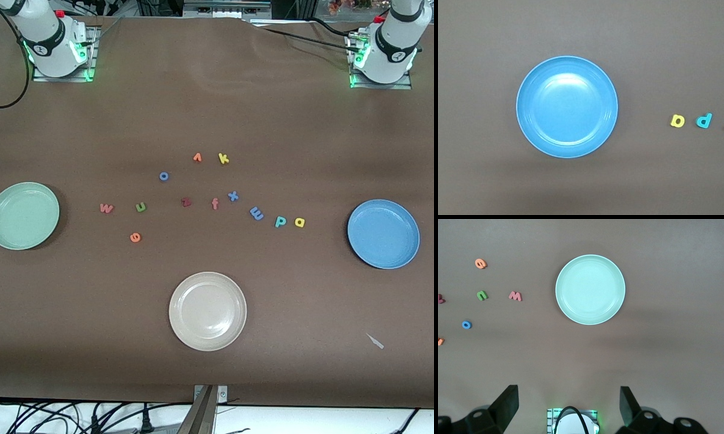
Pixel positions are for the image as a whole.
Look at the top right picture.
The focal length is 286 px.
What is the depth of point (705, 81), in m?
0.56
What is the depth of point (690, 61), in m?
0.56
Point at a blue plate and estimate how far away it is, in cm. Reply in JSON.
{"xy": [567, 107], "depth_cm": 56.7}
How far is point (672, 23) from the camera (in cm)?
54.5
